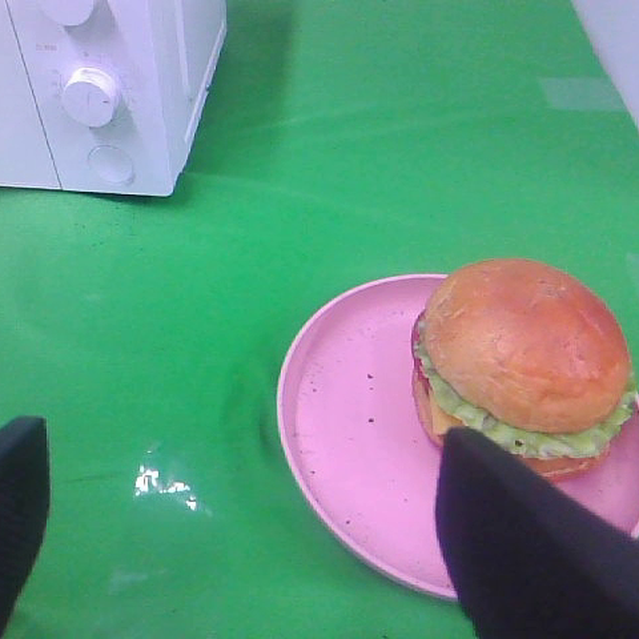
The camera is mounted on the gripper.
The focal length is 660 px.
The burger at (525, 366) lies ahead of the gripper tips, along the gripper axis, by 0.196 m.
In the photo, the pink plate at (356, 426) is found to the right of the gripper.
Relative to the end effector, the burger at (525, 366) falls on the right.
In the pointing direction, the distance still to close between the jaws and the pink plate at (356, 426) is 0.264 m.
